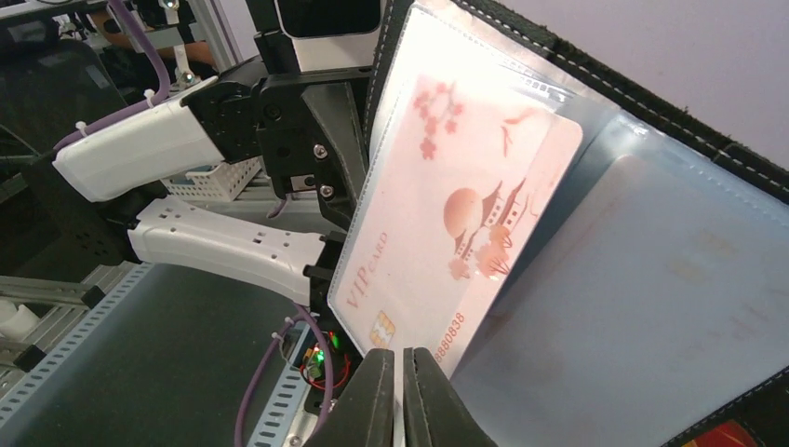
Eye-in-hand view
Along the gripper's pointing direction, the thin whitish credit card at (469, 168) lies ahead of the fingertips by 2.1 centimeters.
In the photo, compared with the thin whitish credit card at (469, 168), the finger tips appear lower.
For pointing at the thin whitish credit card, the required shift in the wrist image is up.
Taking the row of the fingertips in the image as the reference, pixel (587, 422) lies below it.
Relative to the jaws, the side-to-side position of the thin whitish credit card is 1.5 centimeters right.
